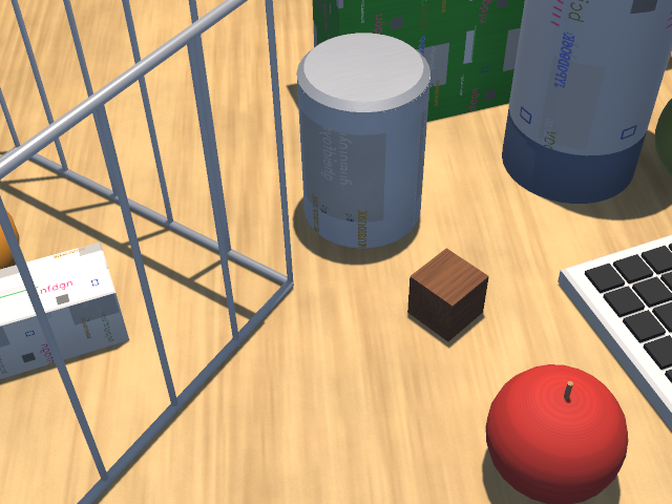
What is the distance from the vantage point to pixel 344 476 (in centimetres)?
43.8

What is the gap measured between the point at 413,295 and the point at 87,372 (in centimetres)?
18.3

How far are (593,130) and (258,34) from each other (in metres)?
0.30

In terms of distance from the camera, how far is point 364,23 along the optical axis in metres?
0.56

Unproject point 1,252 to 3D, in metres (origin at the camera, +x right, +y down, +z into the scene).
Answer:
(-0.186, 0.000, 0.498)

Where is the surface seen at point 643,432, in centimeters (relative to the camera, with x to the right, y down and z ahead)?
(15.6, 9.1, 45.3)

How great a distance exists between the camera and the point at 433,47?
23.18 inches

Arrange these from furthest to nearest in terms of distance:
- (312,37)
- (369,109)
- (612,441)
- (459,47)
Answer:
(312,37)
(459,47)
(369,109)
(612,441)

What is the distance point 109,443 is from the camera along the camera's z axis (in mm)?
453

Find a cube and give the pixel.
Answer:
(447,294)

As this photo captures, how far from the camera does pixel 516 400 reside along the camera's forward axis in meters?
0.40

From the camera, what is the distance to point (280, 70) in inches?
26.78

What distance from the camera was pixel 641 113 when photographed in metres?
0.53

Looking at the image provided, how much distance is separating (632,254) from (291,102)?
10.55 inches

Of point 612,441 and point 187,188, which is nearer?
point 612,441

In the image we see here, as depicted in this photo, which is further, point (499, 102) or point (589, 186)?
point (499, 102)

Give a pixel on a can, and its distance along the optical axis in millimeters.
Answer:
(362,138), 480 millimeters

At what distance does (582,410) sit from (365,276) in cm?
17.3

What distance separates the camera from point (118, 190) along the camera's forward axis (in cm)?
35.4
